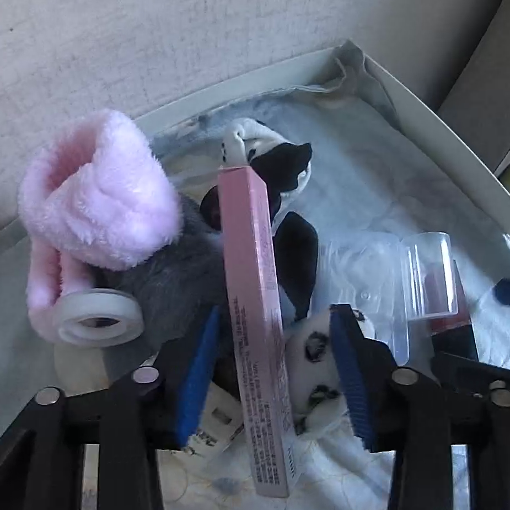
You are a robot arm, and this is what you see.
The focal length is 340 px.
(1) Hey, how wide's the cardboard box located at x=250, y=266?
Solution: 1.7 centimetres
